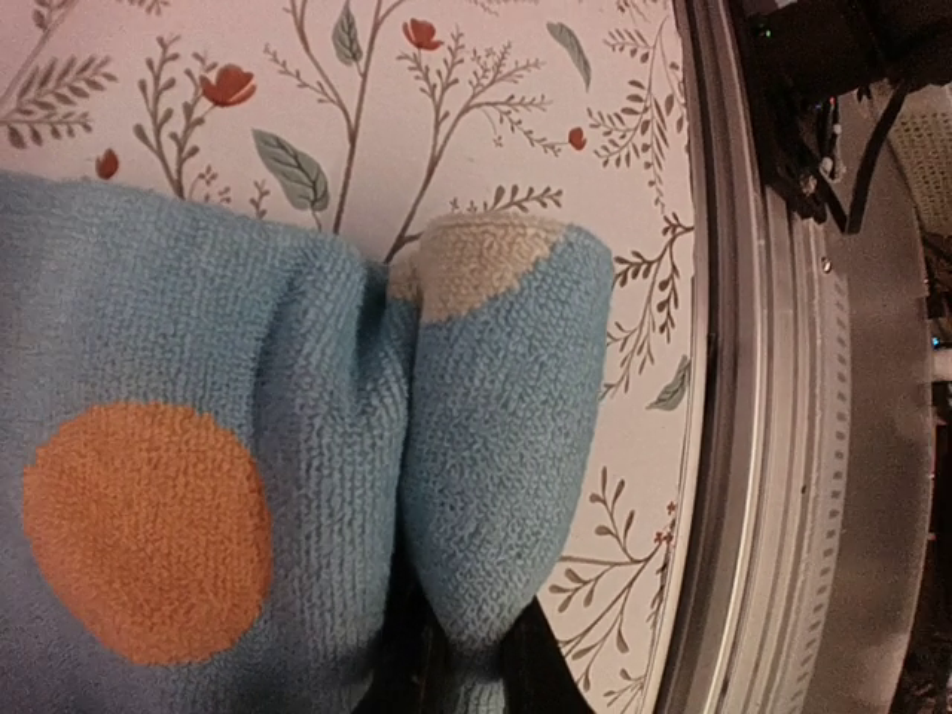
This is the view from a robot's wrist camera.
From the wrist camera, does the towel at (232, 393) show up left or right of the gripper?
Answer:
left
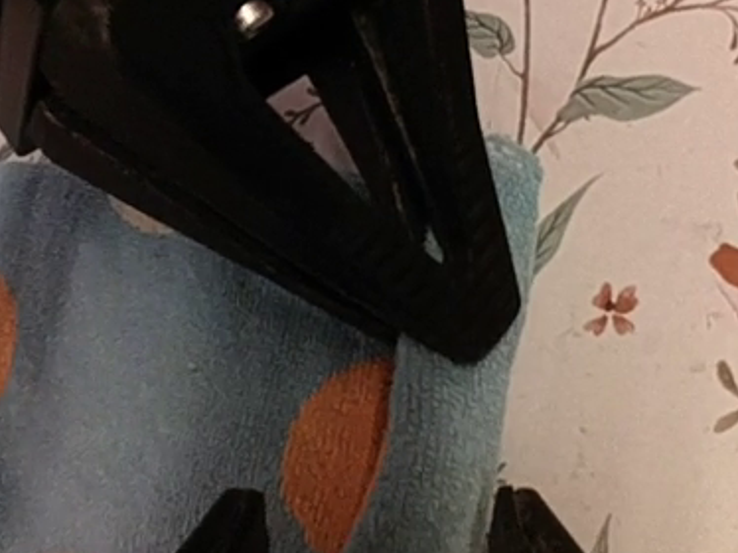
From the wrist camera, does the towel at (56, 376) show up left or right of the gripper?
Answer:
left
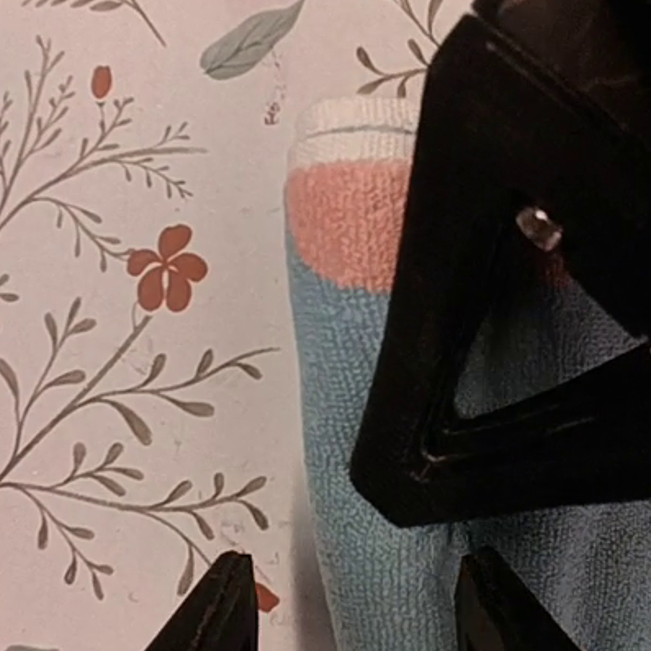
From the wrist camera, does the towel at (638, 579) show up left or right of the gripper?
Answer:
right
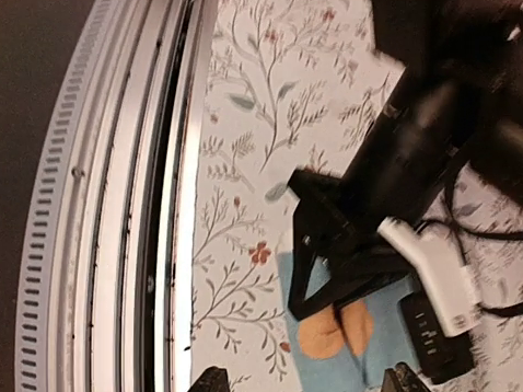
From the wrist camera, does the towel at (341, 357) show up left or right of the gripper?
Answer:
right
